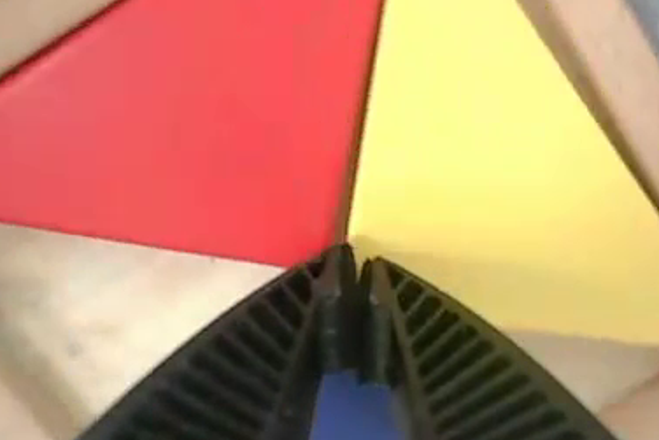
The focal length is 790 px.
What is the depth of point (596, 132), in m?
0.127
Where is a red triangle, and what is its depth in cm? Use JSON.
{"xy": [179, 106], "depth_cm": 11.7}
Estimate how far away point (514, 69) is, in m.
0.123
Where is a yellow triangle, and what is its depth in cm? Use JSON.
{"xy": [502, 170], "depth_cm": 12.6}
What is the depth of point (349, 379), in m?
0.132
